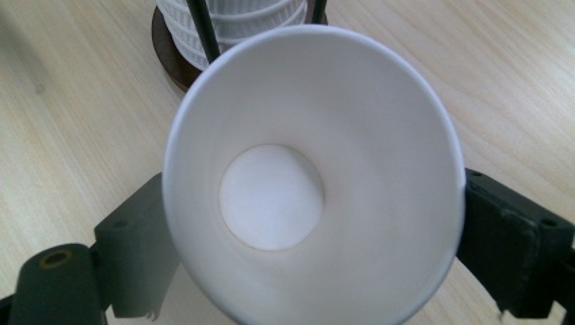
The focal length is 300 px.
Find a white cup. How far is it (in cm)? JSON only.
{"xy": [313, 179], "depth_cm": 16.0}
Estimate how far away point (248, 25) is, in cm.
13.1
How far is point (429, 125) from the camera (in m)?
0.077
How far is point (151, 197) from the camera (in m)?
0.075
